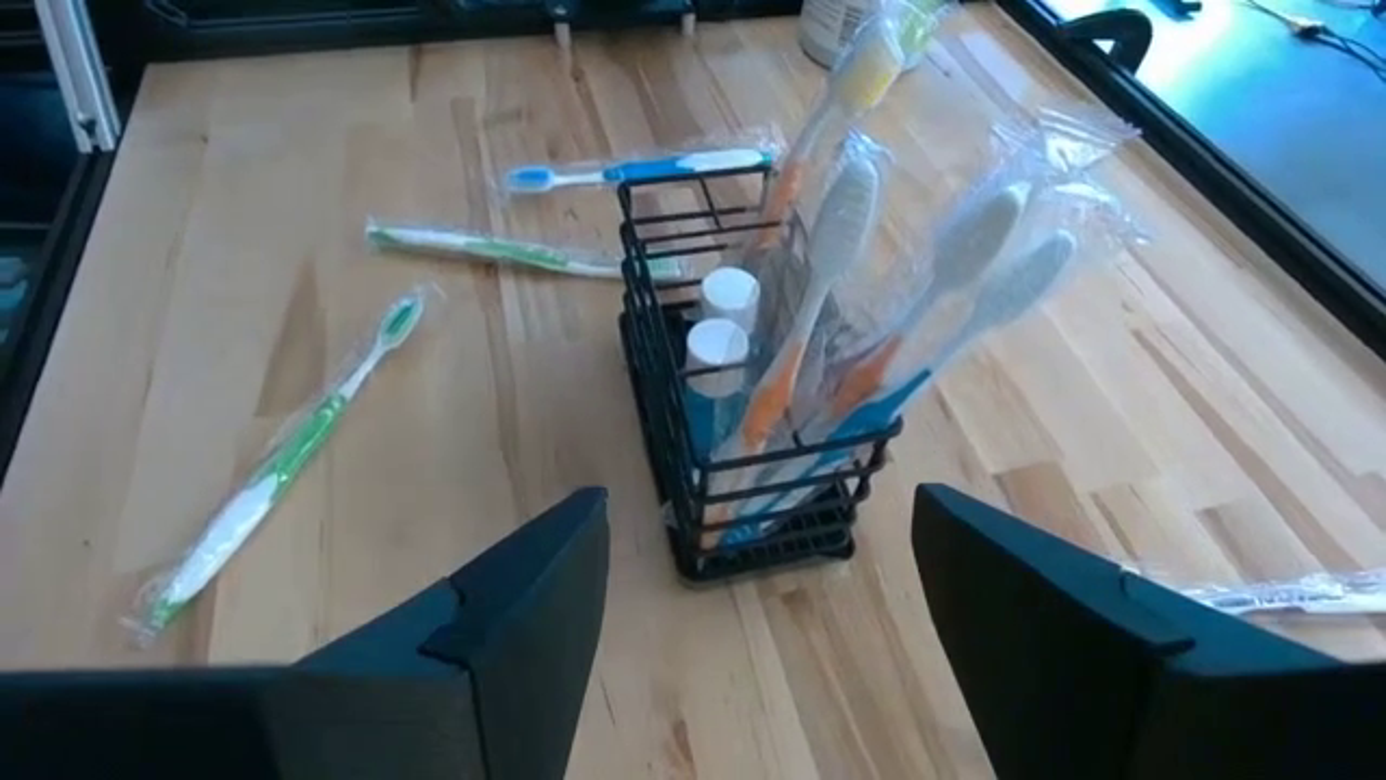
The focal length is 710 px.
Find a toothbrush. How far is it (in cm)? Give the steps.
Position in the image: (252, 501)
Endpoints: (142, 632), (423, 300)
Apparent size = √((423 - 142)² + (632 - 300)²) = 435 px
Real size ≈ 18.9 cm
Depth = focal length × real size / apparent size = 710 × 18.9 / 435 = 30.8 cm
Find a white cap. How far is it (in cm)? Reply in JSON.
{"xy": [720, 343], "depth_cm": 25.5}
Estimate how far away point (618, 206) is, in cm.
45.3
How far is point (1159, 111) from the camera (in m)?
0.54
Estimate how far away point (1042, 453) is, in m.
0.36
